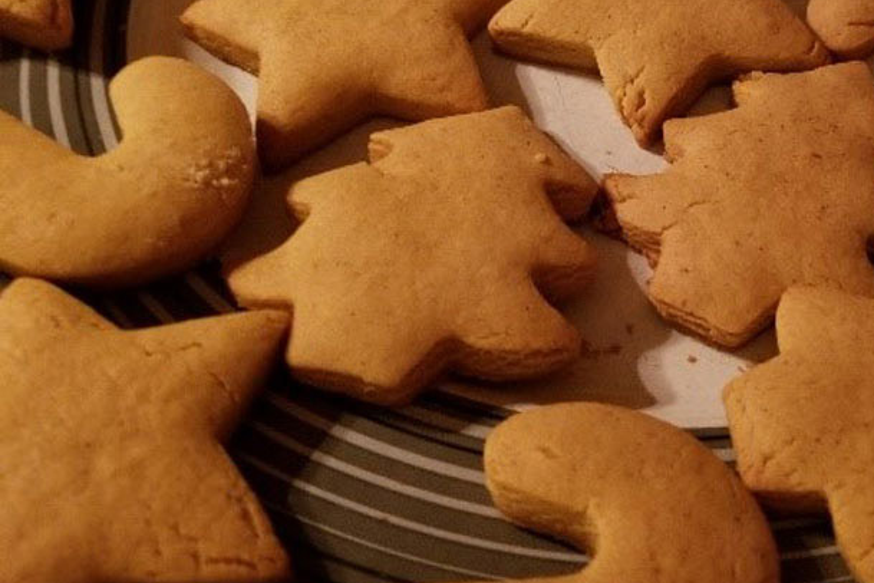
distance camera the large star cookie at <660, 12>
Roughly 0.431 m from the viewpoint.
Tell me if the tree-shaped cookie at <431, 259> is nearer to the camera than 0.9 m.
yes
